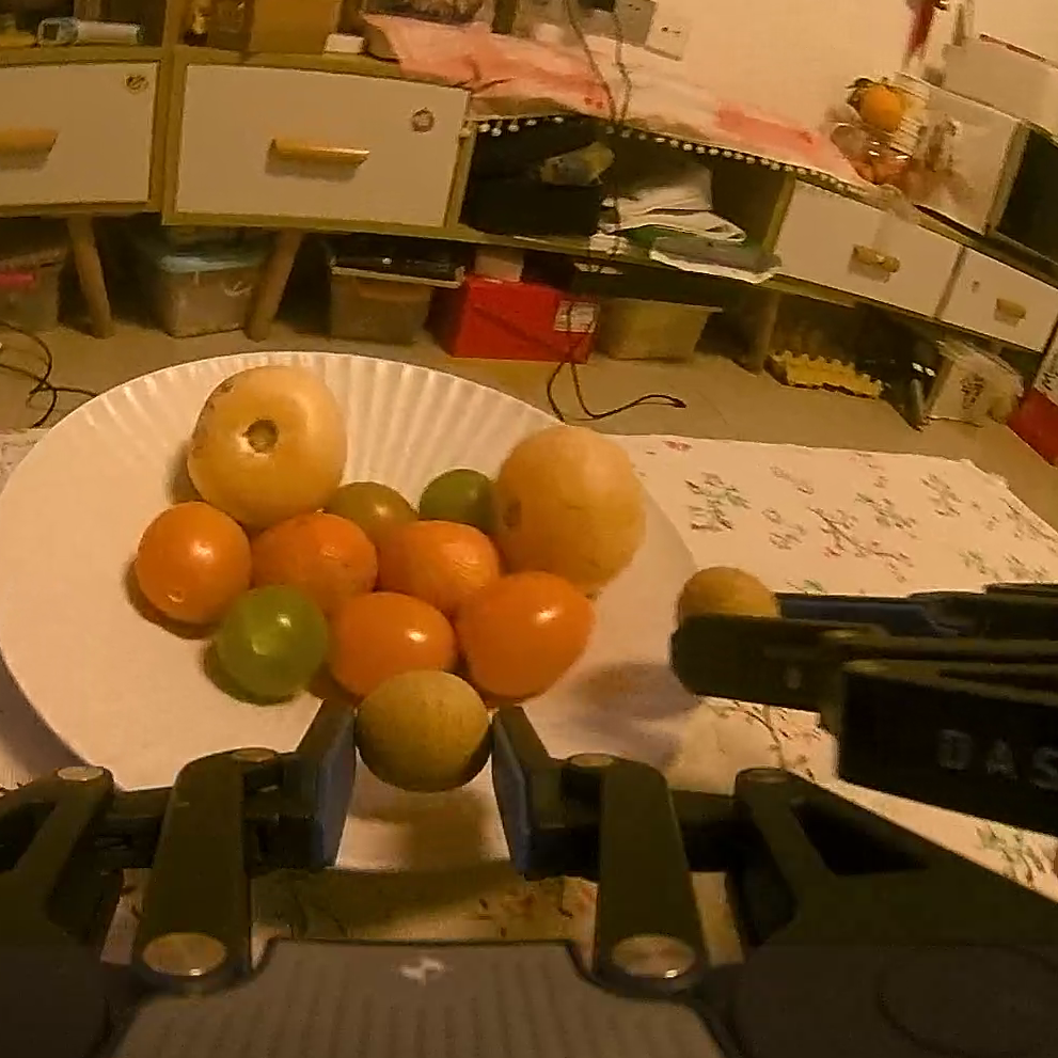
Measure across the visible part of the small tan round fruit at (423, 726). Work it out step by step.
Actual size ≈ 2.3 cm
Edges: (423, 670), (423, 792)
Apparent size = 792 - 670 = 122 px
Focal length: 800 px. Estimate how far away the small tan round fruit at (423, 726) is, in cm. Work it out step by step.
Distance = focal length × actual size / apparent size = 800 × 2.3 / 122 = 15.1 cm
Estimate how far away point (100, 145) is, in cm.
83.7
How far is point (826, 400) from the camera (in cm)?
133.8
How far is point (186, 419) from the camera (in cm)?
26.7
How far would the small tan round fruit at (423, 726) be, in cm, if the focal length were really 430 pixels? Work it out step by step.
Distance = focal length × actual size / apparent size = 430 × 2.3 / 122 = 8.1 cm
